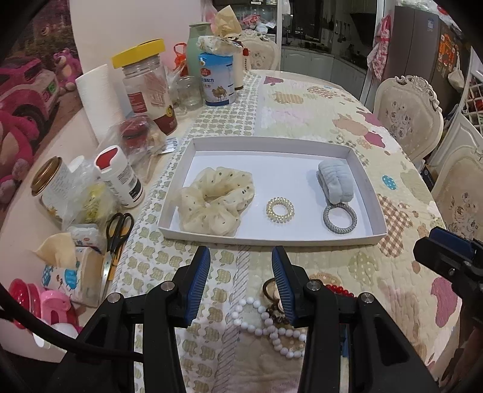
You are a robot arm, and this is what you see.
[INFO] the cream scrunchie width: 4 inches
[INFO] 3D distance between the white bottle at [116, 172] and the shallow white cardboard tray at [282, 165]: 11 inches
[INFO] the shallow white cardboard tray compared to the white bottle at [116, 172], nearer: the white bottle
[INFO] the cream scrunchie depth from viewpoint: 10 inches
